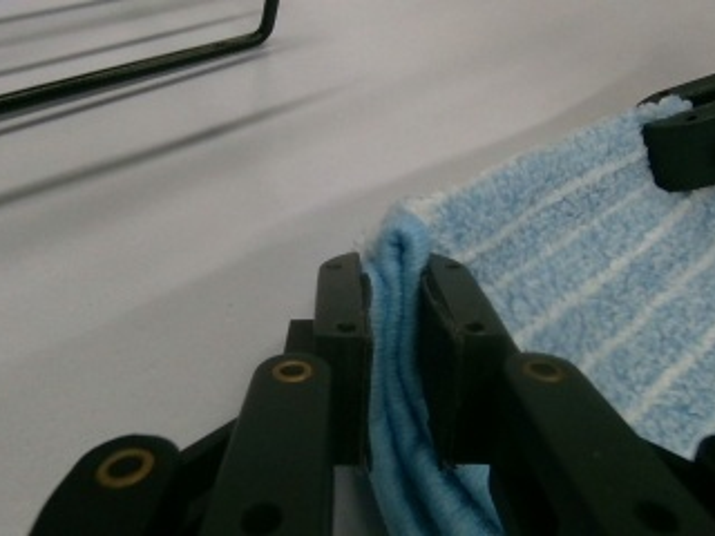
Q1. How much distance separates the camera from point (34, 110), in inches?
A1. It's 4.9 inches away.

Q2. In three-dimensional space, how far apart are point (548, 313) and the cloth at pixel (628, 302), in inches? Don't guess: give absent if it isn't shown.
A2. Around 1.0 inches, point to point.

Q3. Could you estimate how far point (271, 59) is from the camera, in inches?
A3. It's roughly 6.1 inches from the lens.

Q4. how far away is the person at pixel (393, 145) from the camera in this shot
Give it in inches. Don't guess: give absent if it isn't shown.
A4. absent

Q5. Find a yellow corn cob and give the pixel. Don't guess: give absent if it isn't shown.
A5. absent

